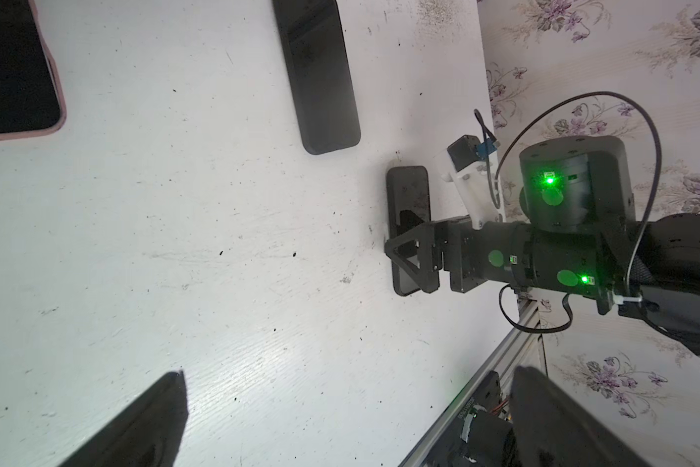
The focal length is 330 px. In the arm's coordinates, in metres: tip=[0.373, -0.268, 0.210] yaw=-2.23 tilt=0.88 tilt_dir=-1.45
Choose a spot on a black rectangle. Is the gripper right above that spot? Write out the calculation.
Black rectangle: at (306, 8)
Spot straight below the gripper: (168, 295)
Error right in the picture ≈ 0.106 m
Error up in the picture ≈ 0.248 m
Picture right, in the arm's axes = (cos(yaw), sin(yaw)) = (cos(-2.23), sin(-2.23)) = (-0.612, -0.790)
Picture up, in the arm's axes = (-sin(yaw), cos(yaw)) = (0.790, -0.612)
Move = error right × picture right + error up × picture up = 0.106 × (-0.612, -0.790) + 0.248 × (0.790, -0.612) = (0.131, -0.236) m
Target = tip + move = (0.373, -0.268) + (0.131, -0.236) = (0.504, -0.504) m
Length of the move = √(0.131² + (-0.236)²) = 0.270 m
Lined up (within 0.02 m)? 0.270 ≥ 0.02, so no
